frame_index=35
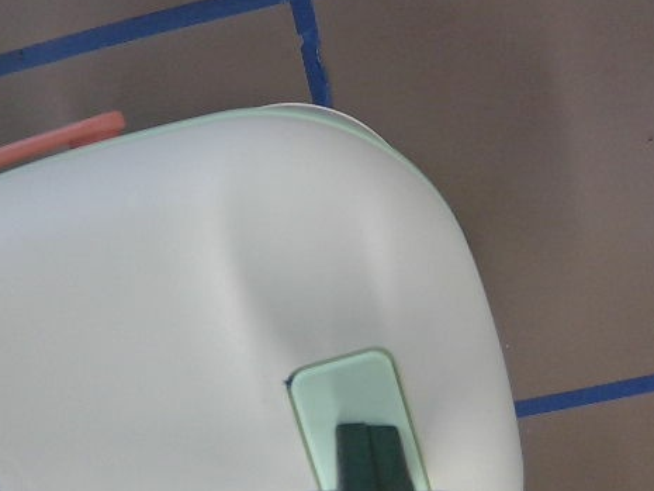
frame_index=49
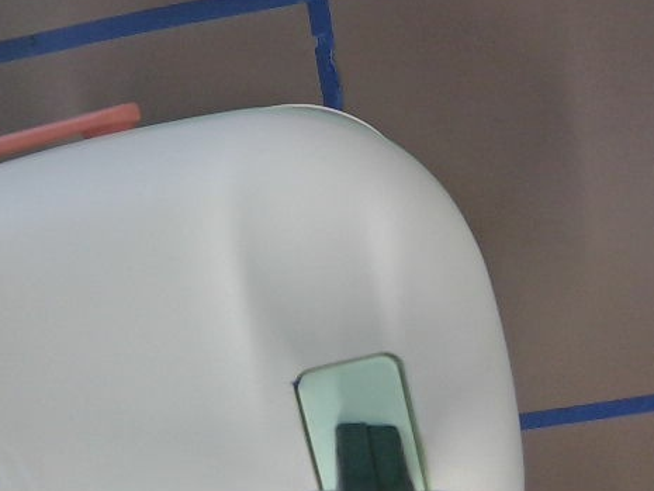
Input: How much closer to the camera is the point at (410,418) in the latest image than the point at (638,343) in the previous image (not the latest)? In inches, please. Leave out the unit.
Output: 7.5
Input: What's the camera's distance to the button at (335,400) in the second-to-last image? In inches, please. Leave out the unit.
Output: 6.0
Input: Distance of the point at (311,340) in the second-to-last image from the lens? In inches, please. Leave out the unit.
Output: 6.0
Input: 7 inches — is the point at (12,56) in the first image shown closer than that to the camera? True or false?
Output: False.
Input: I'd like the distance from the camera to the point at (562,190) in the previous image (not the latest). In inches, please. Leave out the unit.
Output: 12.7
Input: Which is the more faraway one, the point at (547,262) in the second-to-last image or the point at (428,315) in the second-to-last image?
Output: point at (547,262) in the second-to-last image
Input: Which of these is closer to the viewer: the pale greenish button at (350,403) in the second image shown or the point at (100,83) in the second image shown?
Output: pale greenish button at (350,403) in the second image shown
